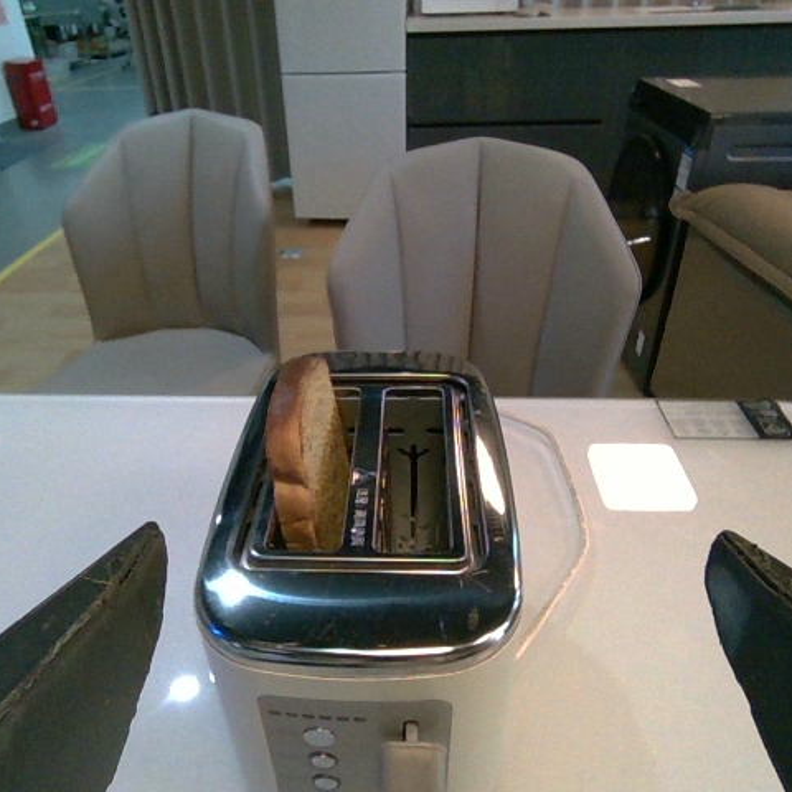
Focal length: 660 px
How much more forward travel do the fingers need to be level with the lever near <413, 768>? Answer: 102 mm along the approach axis.
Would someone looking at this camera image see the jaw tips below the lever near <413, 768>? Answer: No.
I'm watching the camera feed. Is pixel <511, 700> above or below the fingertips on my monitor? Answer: In the image, pixel <511, 700> is below the fingertips.
